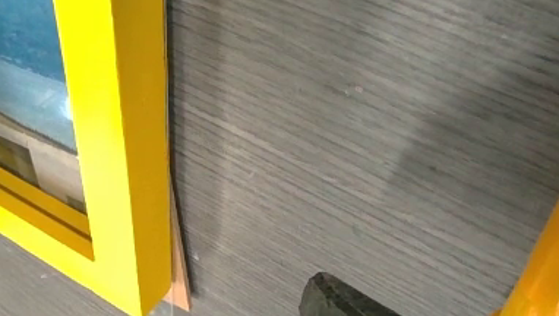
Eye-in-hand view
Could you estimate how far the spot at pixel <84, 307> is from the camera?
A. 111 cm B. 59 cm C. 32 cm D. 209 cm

C

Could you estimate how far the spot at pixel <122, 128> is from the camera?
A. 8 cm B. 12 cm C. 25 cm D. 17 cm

D

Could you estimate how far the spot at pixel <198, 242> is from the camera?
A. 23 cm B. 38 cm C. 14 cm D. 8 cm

A

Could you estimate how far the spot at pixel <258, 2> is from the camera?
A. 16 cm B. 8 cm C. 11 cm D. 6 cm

A

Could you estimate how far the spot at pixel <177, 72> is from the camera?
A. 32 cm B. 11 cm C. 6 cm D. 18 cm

D

